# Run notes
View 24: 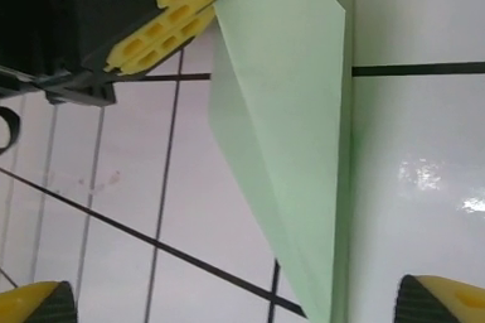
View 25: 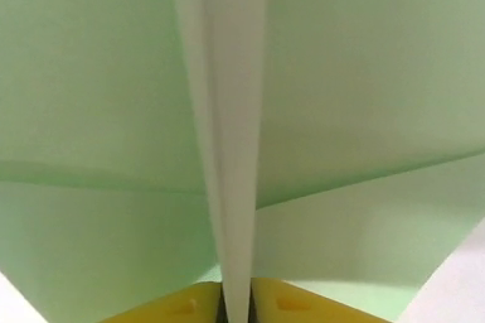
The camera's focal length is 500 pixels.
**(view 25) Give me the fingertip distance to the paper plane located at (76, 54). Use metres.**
approx. 0.055 metres

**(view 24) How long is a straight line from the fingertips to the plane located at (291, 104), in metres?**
approx. 0.110 metres

